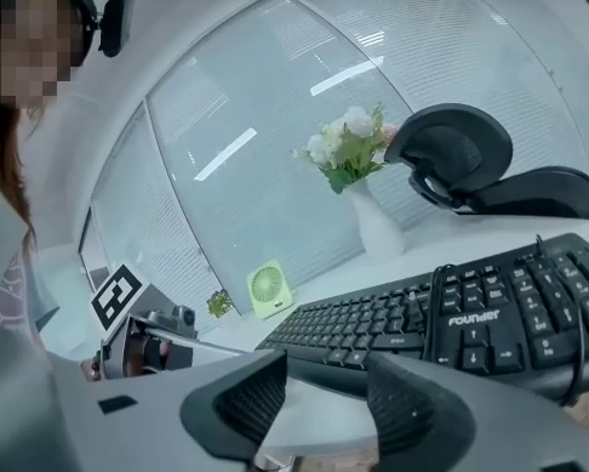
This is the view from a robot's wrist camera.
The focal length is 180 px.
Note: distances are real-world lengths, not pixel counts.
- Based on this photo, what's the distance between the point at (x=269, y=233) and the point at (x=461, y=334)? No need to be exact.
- 71 centimetres
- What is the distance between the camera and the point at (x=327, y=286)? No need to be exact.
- 47 centimetres
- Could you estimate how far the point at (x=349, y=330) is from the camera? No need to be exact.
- 17 centimetres
